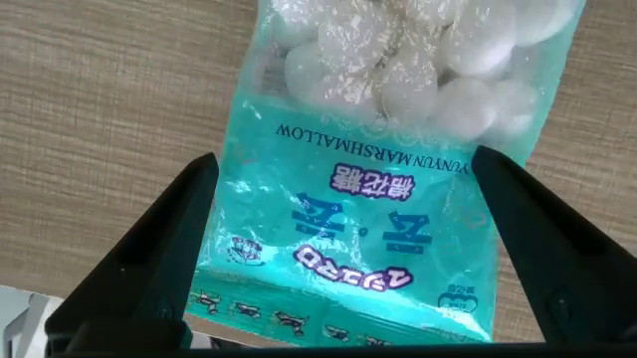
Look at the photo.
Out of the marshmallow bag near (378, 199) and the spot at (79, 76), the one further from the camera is the spot at (79, 76).
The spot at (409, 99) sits 121 millimeters from the camera.
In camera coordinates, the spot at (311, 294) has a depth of 140 millimeters.
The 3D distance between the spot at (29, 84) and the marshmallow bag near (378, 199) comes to 186 millimeters.
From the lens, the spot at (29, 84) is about 166 millimeters away.
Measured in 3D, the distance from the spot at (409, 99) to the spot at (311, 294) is 90 millimeters.
